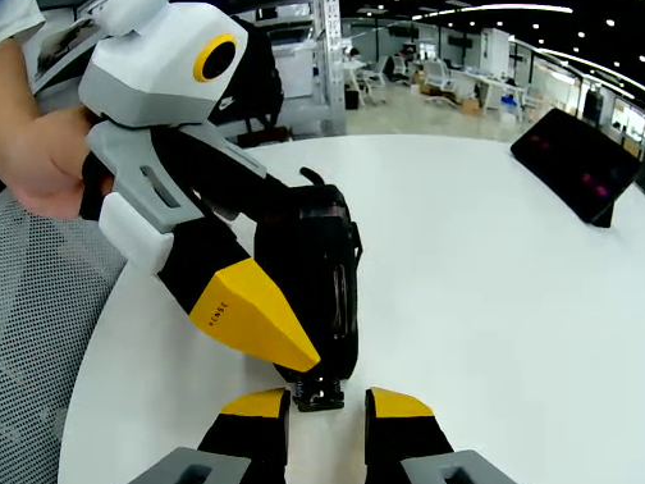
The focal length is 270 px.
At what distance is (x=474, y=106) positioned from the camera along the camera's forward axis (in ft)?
10.400

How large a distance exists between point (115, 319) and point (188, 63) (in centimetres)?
21.0

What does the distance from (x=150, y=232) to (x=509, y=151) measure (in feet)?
1.765

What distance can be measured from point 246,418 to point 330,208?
9.7 centimetres

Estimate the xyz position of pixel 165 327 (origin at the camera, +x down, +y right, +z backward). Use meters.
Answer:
(0.063, -0.119, -0.173)

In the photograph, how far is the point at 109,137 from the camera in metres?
0.076

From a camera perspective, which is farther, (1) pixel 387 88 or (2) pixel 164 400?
(1) pixel 387 88

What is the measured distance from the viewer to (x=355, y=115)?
119.31 inches

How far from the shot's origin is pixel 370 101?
3590 mm

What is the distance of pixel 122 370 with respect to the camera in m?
0.142

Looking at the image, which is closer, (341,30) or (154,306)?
(154,306)

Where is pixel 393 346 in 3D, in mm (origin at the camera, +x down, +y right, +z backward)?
(63, 43, -153)

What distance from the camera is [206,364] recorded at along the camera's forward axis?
150mm

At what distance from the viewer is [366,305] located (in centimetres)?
17.9

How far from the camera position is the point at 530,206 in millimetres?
256

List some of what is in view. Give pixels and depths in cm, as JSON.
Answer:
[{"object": "hook", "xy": [320, 388], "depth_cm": 11.9}]

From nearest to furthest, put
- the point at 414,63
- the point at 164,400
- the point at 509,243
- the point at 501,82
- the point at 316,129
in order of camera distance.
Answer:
the point at 164,400, the point at 509,243, the point at 316,129, the point at 501,82, the point at 414,63

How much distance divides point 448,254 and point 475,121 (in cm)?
375.0
